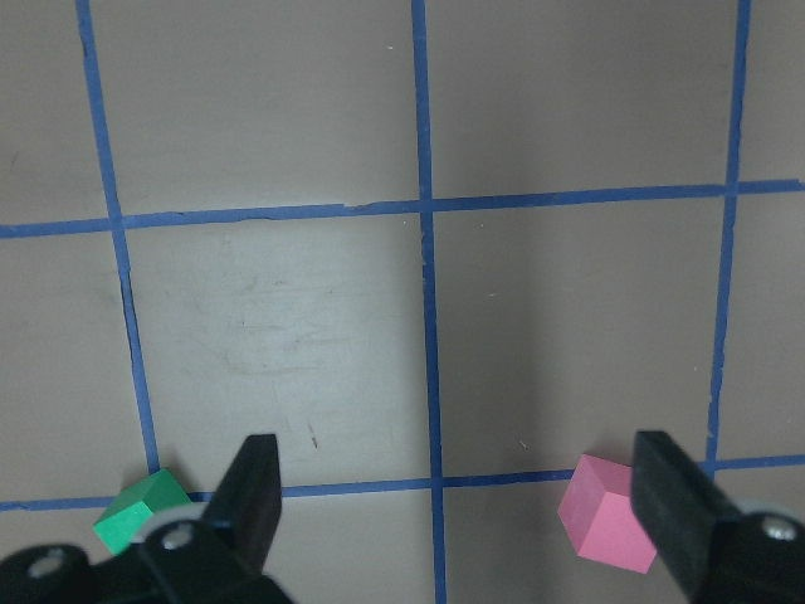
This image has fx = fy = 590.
Looking down the gripper's axis, how far ahead of the tips is the pink cube at (605, 531)? 10.5 inches
How far forward along the approach axis does the green cube at (157, 491) sit relative to the gripper's fingertips? 11.1 inches
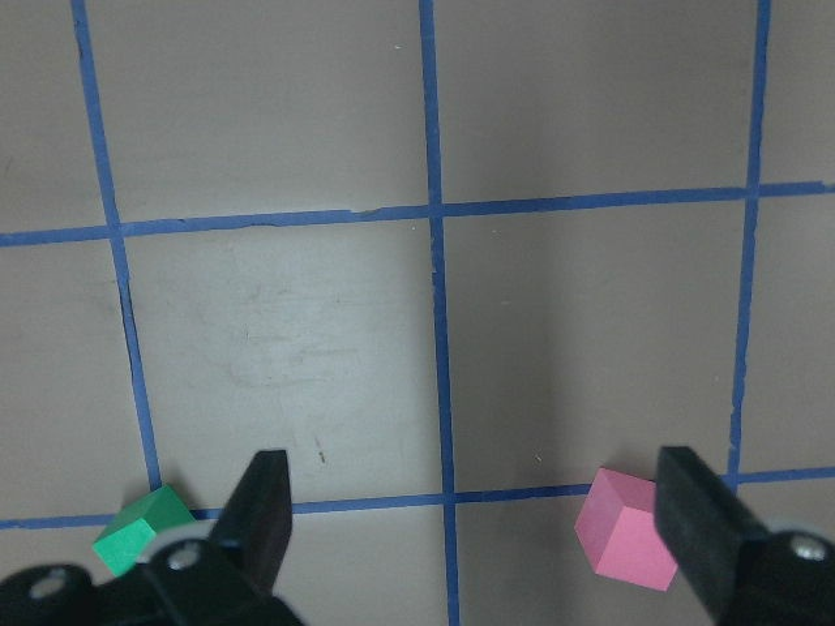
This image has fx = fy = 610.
Looking down the gripper's axis, how far ahead of the tips is the green cube at (158, 511)? 11.0 inches
How far forward along the approach axis does the pink cube at (624, 548) sit relative to the gripper's fingertips? 10.5 inches
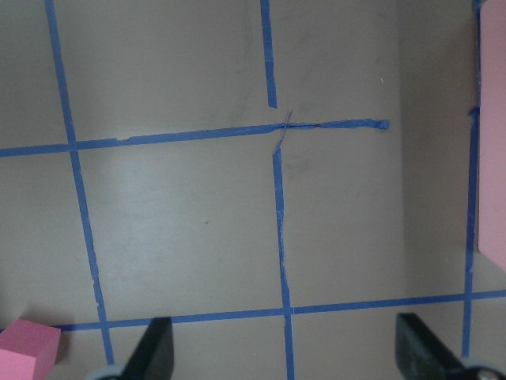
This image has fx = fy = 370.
Looking down the gripper's axis, how far ahead of the tips is the pink cube at (28, 343)? 10.6 inches
